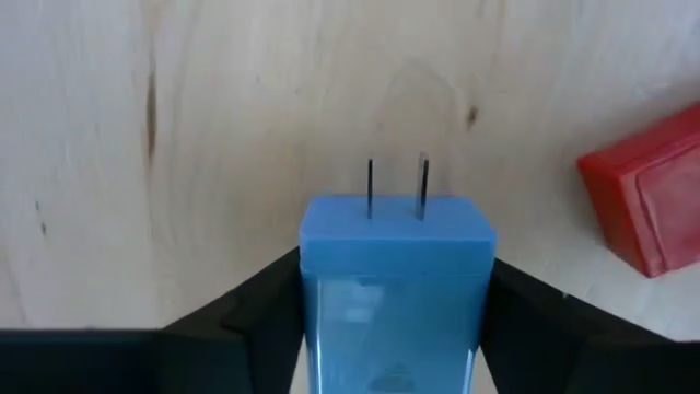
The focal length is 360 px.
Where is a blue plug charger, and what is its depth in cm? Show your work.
Position in the image: (396, 273)
Opposite edges: (303, 294), (486, 294)
Span in pixels = 486 - 303 = 183 px
Actual span ≈ 4.2 cm
Distance from the camera = focal length * actual span / span in pixels = 360 * 4.2 / 183 = 8.3 cm
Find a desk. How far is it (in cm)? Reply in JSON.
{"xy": [219, 130], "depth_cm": 9.7}
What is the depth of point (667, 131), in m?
0.089
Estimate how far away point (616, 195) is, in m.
0.087
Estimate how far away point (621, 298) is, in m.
0.112
